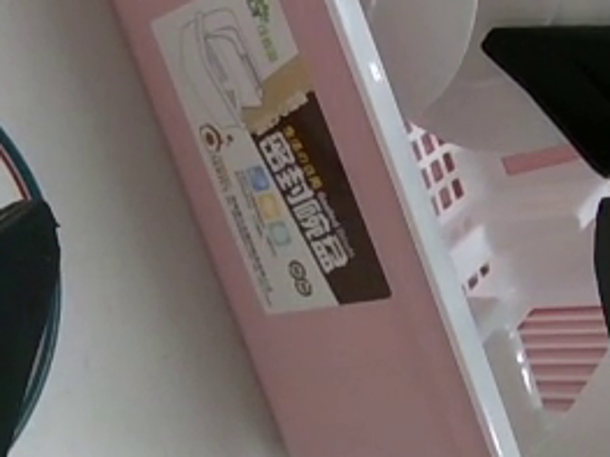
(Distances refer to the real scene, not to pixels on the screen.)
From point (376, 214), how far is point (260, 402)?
Approx. 155 millimetres
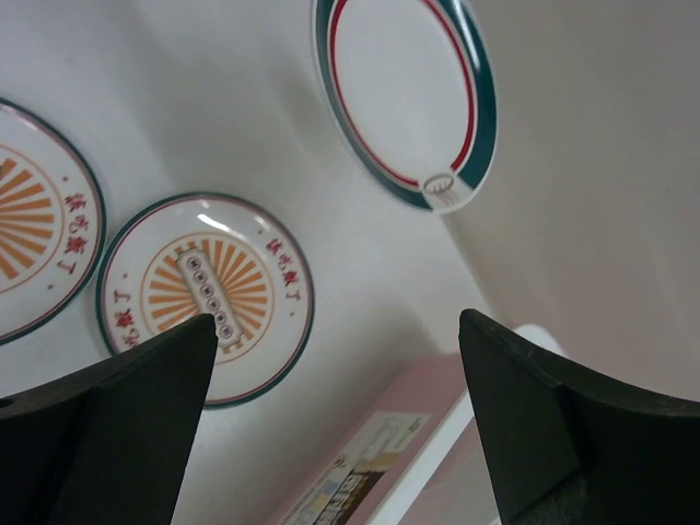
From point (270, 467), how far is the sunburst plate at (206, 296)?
Approx. 155 millimetres
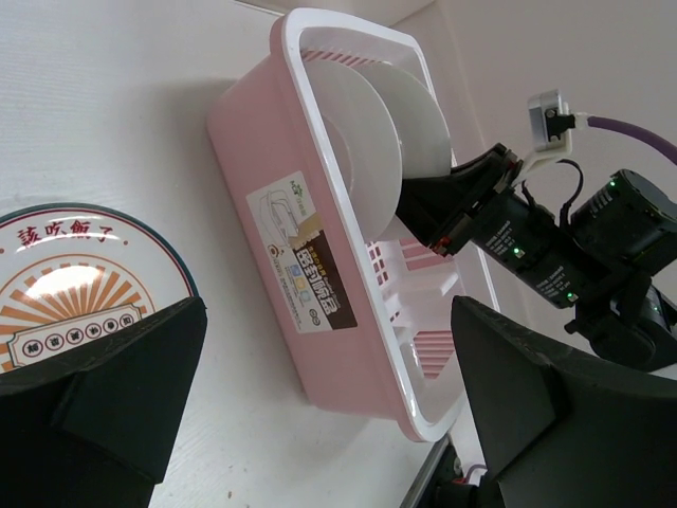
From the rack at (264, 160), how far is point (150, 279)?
Approx. 144 millimetres
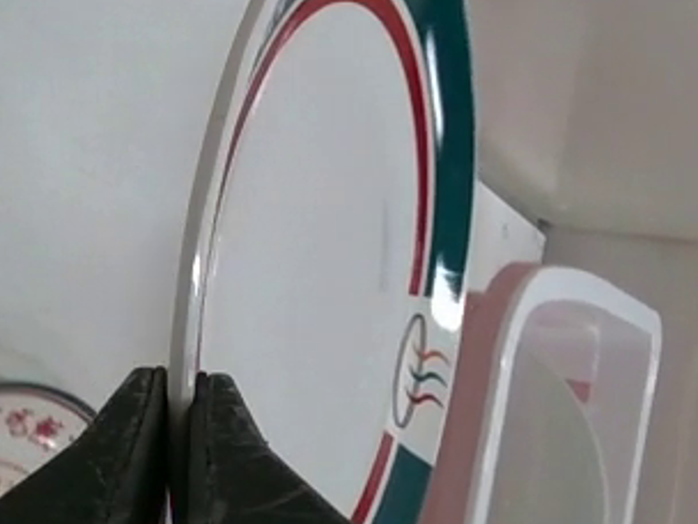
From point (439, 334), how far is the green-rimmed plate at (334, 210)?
Approx. 81 millimetres
